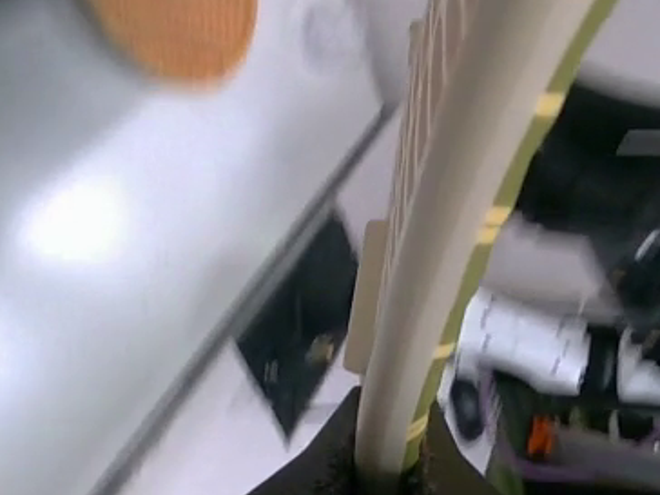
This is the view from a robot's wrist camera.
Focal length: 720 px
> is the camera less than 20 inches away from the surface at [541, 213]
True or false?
true
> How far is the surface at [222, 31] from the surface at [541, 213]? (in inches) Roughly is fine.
11 inches
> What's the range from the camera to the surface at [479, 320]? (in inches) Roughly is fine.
24 inches
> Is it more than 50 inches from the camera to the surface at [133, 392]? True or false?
false
